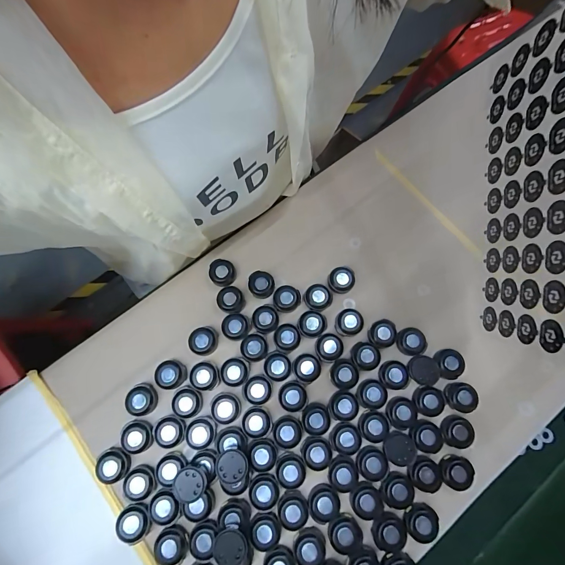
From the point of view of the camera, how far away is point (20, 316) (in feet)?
3.340

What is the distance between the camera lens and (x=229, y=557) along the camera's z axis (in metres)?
0.279

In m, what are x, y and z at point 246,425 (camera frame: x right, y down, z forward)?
(-0.036, 0.141, 0.316)

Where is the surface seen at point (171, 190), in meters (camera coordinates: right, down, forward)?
(-0.077, -0.065, 0.226)

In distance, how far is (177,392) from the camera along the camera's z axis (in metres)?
0.327

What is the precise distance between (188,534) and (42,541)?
5.76 inches

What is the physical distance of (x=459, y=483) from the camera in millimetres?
298

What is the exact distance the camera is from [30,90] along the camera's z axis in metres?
0.153

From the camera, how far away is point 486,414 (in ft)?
1.089

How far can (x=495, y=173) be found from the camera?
0.308m

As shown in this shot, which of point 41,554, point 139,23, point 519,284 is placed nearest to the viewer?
point 139,23

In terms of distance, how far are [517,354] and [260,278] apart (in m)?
0.289

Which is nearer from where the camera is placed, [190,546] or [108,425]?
[190,546]

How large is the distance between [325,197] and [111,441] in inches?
13.82

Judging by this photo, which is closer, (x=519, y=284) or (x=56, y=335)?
(x=519, y=284)

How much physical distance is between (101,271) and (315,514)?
1.092 m

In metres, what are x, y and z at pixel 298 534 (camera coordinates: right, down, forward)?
(0.015, 0.233, 0.296)

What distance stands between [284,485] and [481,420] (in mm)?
212

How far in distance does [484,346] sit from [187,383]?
0.321 m

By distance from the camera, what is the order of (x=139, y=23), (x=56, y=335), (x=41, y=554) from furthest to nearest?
(x=56, y=335)
(x=41, y=554)
(x=139, y=23)

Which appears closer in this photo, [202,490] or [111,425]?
[202,490]

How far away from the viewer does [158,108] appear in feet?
0.639

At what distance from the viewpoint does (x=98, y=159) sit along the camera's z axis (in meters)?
0.188
